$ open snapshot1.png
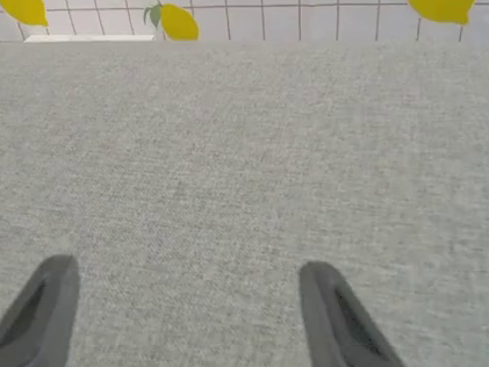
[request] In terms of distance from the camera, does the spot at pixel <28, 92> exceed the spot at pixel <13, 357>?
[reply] yes
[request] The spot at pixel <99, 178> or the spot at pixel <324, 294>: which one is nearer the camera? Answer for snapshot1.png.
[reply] the spot at pixel <324, 294>
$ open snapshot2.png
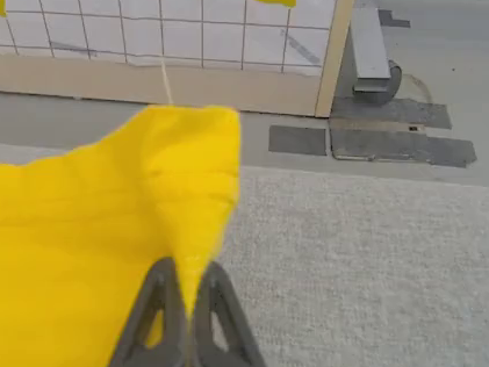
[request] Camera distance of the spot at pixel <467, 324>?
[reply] 0.162 meters
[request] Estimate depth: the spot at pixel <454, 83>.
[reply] 0.857 meters
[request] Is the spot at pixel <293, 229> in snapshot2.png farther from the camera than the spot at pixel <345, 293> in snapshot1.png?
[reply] yes
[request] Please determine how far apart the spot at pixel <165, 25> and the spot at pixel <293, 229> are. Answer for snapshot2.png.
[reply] 0.566 meters
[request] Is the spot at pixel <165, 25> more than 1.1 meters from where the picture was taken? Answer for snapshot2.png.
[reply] no
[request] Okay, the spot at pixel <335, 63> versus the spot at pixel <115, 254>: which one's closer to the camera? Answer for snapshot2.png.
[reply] the spot at pixel <115, 254>
